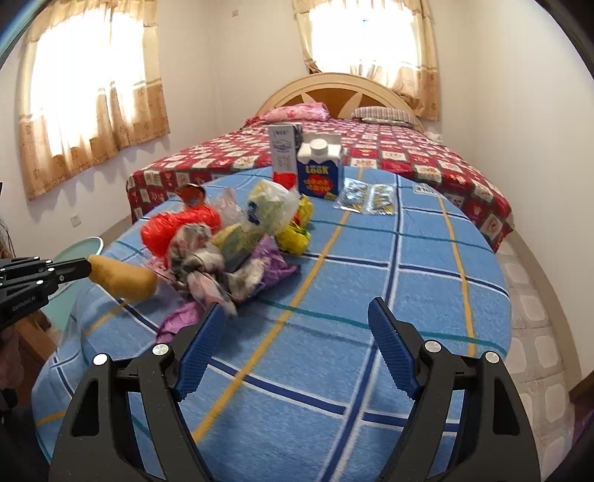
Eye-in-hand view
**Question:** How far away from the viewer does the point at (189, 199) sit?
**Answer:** 25.2 cm or so.

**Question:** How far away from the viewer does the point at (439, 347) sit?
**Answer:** 6.5 cm or so.

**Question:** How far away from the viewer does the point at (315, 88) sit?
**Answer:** 209.4 cm or so.

